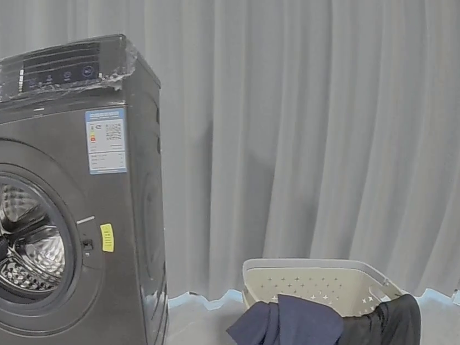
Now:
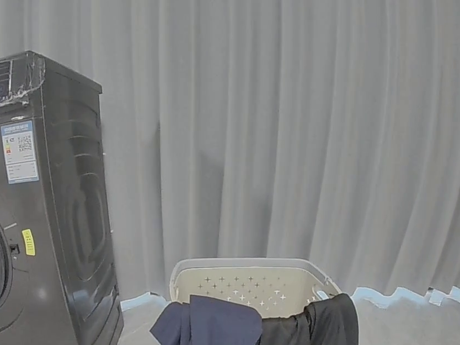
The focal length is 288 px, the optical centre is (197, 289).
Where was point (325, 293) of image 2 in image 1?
[385, 294]
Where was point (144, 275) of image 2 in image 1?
[185, 274]
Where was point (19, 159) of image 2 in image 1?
[105, 148]
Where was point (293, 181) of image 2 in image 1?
[338, 184]
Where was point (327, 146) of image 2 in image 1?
[370, 151]
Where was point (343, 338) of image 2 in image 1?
[410, 335]
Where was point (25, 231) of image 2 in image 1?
[104, 225]
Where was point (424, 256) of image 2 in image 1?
[452, 259]
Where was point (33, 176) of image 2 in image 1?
[121, 167]
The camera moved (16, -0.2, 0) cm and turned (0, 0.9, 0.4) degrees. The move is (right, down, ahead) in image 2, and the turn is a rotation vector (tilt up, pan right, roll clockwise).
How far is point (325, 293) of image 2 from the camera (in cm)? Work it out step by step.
Same point in image 1: (385, 294)
Lens distortion: too large to triangulate
Estimated depth: about 67.6 cm
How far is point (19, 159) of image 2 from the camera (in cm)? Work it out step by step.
Same point in image 1: (105, 148)
Lens distortion: too large to triangulate
Estimated depth: about 45.2 cm
